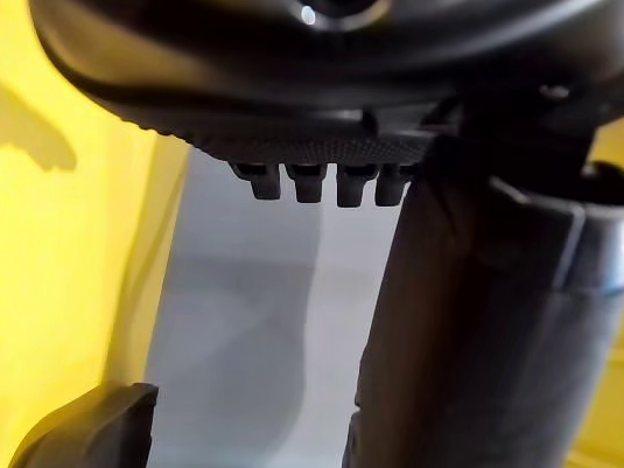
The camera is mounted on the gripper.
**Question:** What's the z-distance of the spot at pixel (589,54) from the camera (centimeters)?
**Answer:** 4.5 centimetres

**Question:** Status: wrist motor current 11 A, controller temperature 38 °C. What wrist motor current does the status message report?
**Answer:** 11 A

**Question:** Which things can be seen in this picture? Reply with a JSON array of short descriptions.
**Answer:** ["rounded glossy black body", "row of small dark teeth", "thick dark cylinder", "pale grey surface", "yellow surface", "dark part at the lower left edge"]

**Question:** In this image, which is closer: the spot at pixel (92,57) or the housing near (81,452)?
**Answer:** The spot at pixel (92,57)

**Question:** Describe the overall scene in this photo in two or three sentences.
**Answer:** A close-up view shows glossy dark parts, with a rounded body across the top and a thick cylinder on the right. A row of small dark teeth hangs below the rounded body. Behind them are a pale grey surface and bright yellow areas, with some shadows.

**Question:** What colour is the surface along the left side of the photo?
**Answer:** The surface along the left side is bright yellow.

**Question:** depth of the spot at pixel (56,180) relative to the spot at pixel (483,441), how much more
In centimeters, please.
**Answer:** 17.8 centimetres

